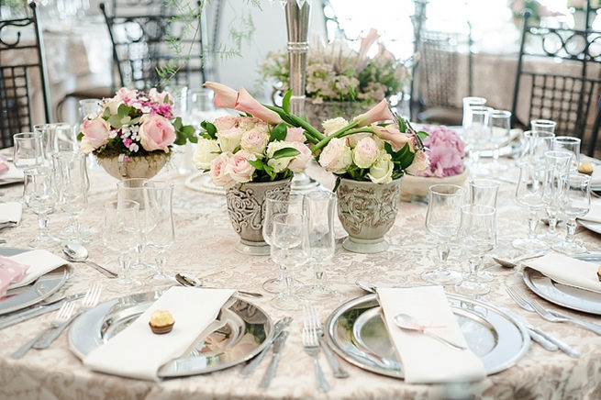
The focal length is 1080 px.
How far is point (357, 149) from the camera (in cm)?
190.6
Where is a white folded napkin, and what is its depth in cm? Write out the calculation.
Location: (153, 346)
Opposite edges: (94, 370), (228, 289)
Size in pixels = sqrt((228 - 94)**2 + (370 - 289)**2) = 157 px
True size ~ 23.0 cm
Depth = focal length * true size / size in pixels = 1080 * 23.0 / 157 = 158.2 cm
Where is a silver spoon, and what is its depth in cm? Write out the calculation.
Location: (198, 283)
Opposite edges: (175, 277), (261, 296)
Size in pixels = sqrt((261 - 175)**2 + (296 - 277)**2) = 88 px
True size ~ 15.0 cm
Depth = focal length * true size / size in pixels = 1080 * 15.0 / 88 = 184.1 cm
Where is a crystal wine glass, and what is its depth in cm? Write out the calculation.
Location: (443, 227)
Opposite edges: (441, 283), (445, 183)
Size in pixels = sqrt((445 - 441)**2 + (283 - 183)**2) = 100 px
True size ~ 17.5 cm
Depth = focal length * true size / size in pixels = 1080 * 17.5 / 100 = 189.0 cm
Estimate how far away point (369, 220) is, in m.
1.978
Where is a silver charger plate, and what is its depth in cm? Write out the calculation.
Location: (203, 356)
Opposite edges: (72, 327), (269, 339)
Size in pixels = sqrt((269 - 72)**2 + (339 - 327)**2) = 197 px
True size ~ 29.8 cm
Depth = focal length * true size / size in pixels = 1080 * 29.8 / 197 = 163.4 cm
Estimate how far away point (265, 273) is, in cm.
188.6
